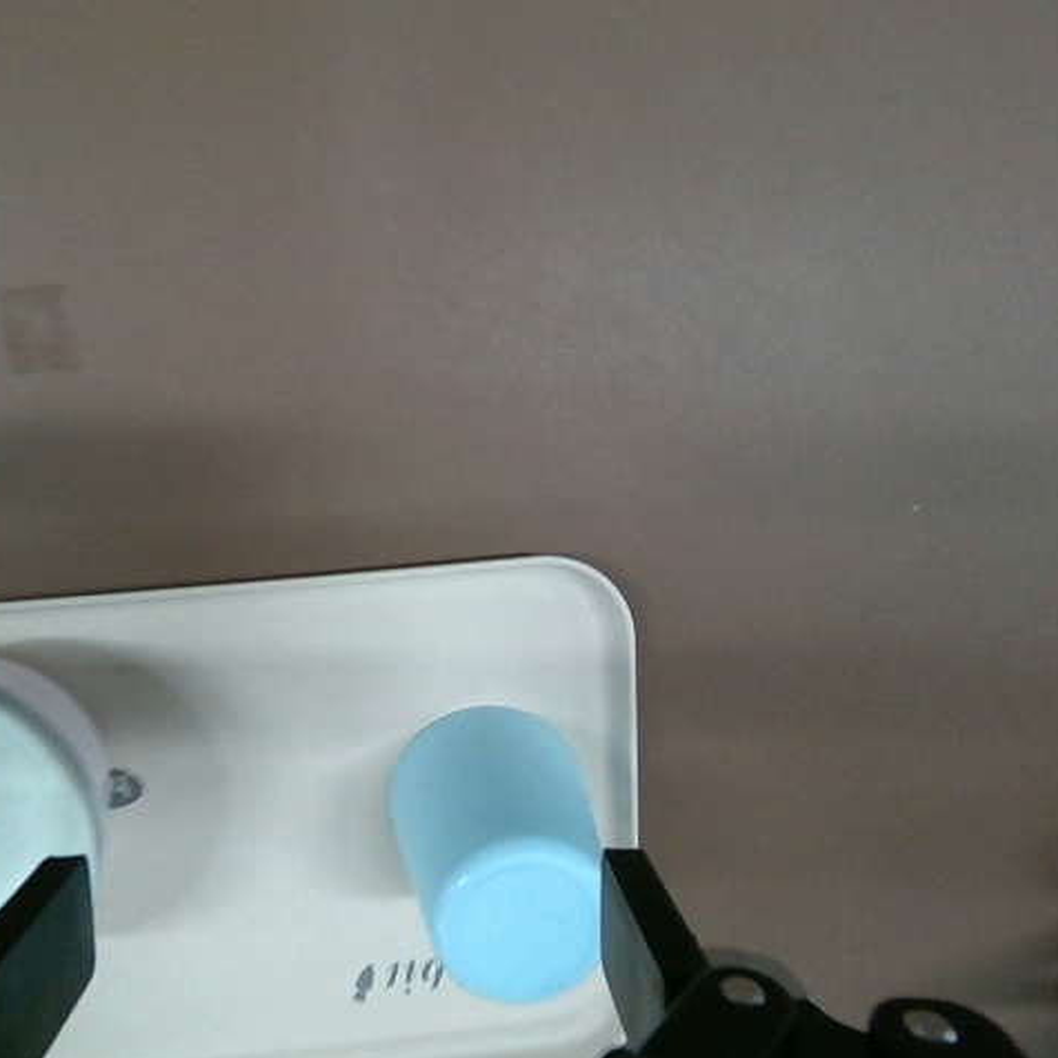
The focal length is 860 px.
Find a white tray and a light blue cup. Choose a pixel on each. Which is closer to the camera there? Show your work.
White tray: at (261, 705), depth ~ 32.2 cm
Light blue cup: at (490, 805), depth ~ 27.1 cm
Compare the depths: 27.1 < 32.2
Answer: light blue cup
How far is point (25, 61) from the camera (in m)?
0.28
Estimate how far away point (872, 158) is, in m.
0.30
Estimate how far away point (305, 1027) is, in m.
0.35
